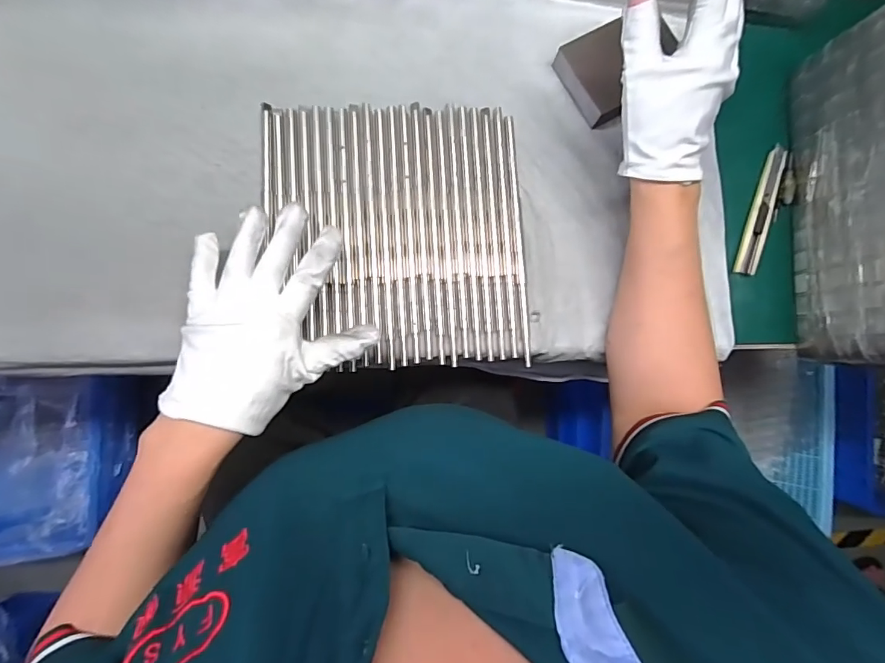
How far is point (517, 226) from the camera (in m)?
0.394
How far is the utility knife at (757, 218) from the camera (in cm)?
43.0
